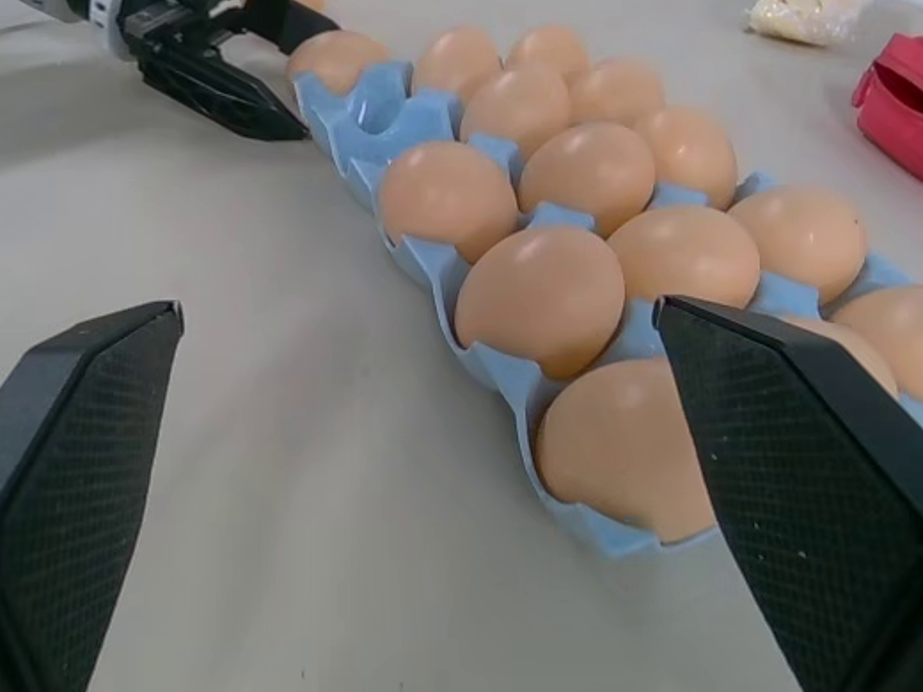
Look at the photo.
What would you say the width of the tan egg seen at (542, 297) is?
Options: 4 cm | 6 cm
-> 4 cm
What distance separates the tan egg seen at (542, 297) from the camera?
Options: 58 cm | 19 cm | 33 cm
-> 19 cm
